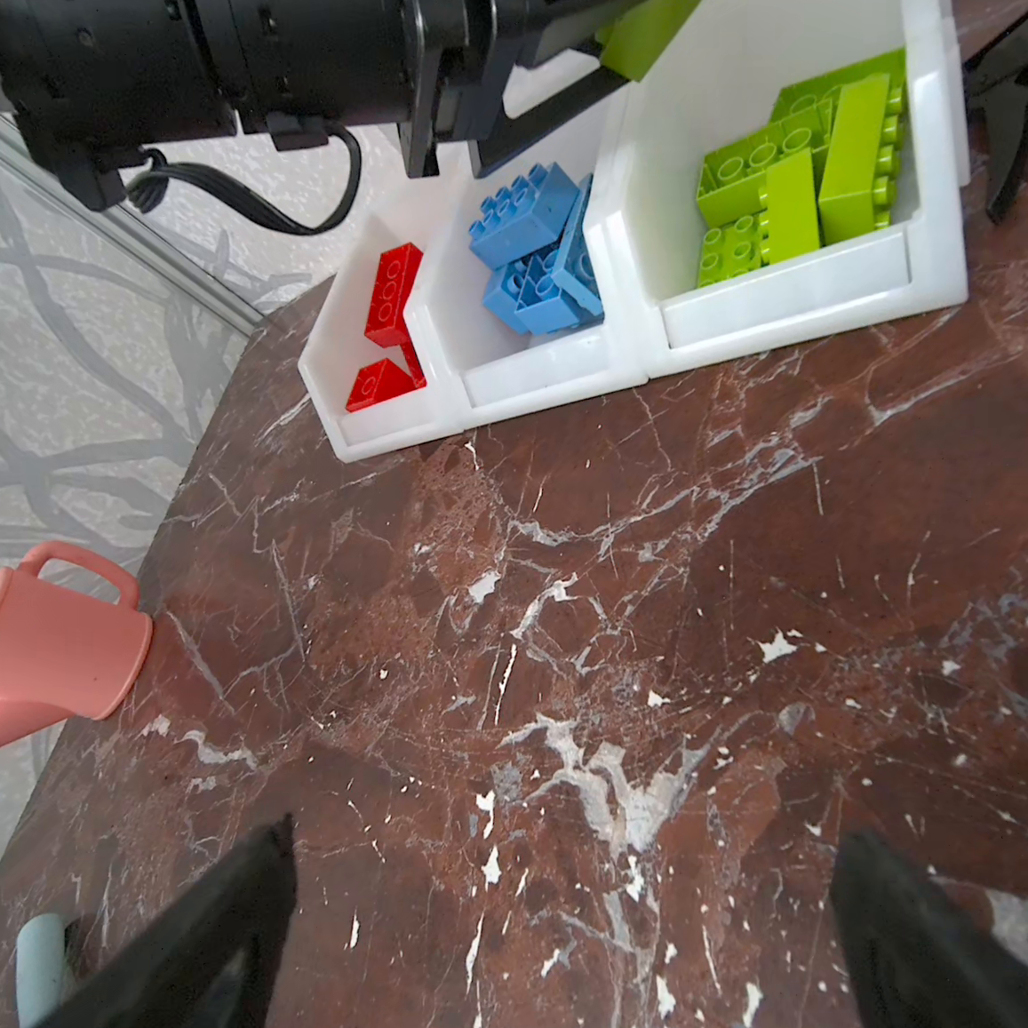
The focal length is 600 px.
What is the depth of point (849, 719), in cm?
19.1
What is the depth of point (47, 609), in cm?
50.2
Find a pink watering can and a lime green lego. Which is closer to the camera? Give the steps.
Pink watering can: at (46, 650), depth ≈ 49.6 cm
Lime green lego: at (857, 191), depth ≈ 23.4 cm
Comparison: 23.4 < 49.6
Closer to the camera: lime green lego
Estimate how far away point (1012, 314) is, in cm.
21.4
